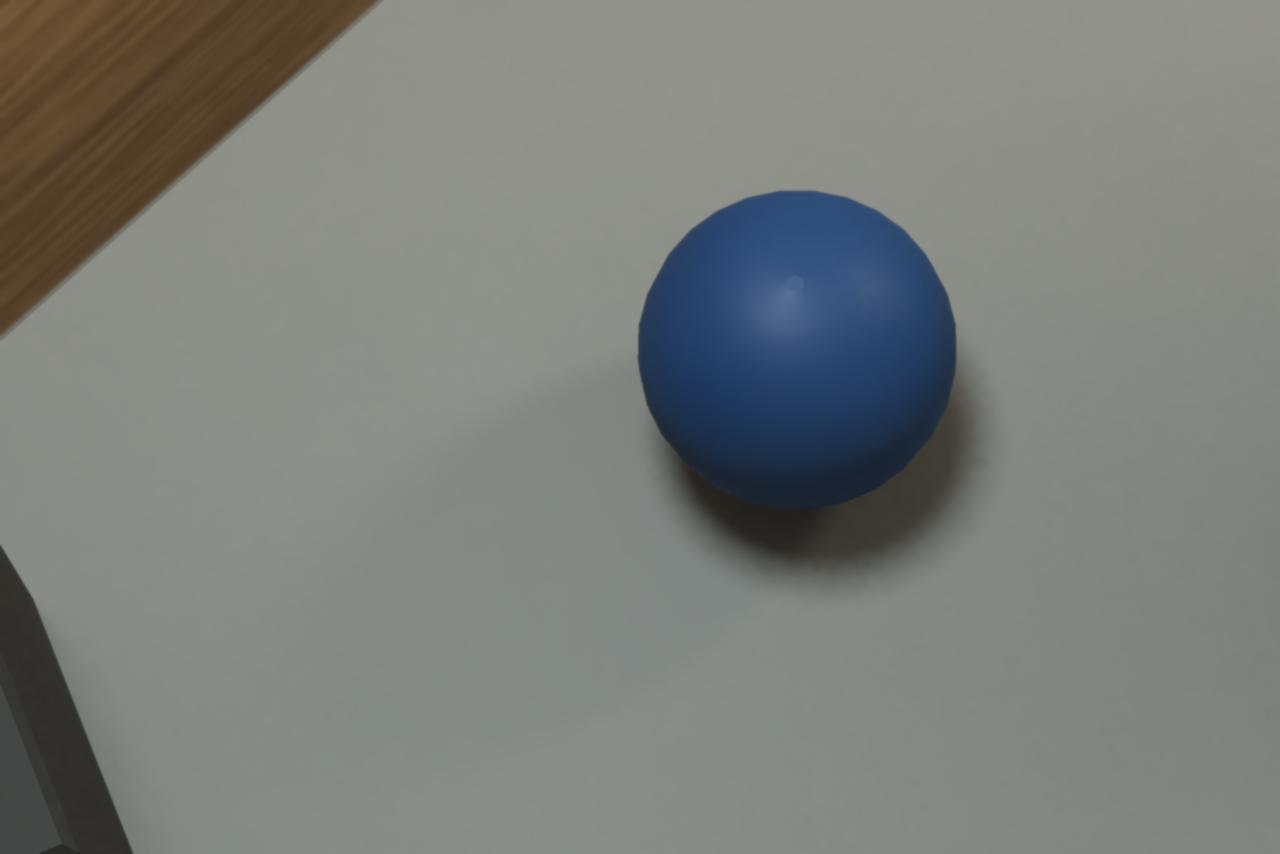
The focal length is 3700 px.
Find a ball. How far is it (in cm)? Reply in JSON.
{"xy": [797, 349], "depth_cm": 74.1}
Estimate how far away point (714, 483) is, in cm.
76.8
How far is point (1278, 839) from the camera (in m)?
0.764
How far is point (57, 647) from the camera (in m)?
0.793
